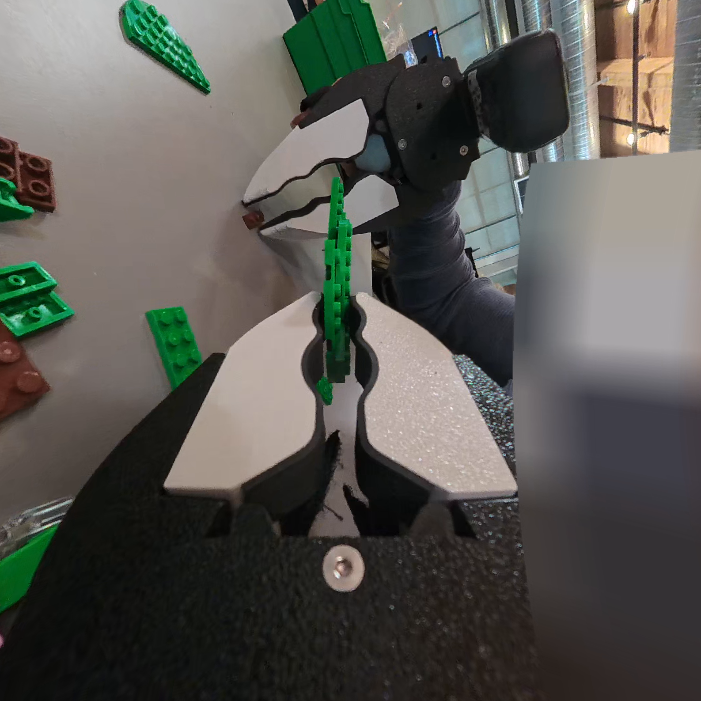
Quick one: depth of pixel 33,341?
3.4 inches
depth of pixel 360,185
8.6 inches
Say the depth of pixel 407,92.
7.8 inches
From the camera, how far is pixel 148,634?
1.8 inches
What's the depth to pixel 279,62?
16.7 inches
Which is the more faraway one, pixel 148,557 or pixel 74,275?
Pixel 74,275
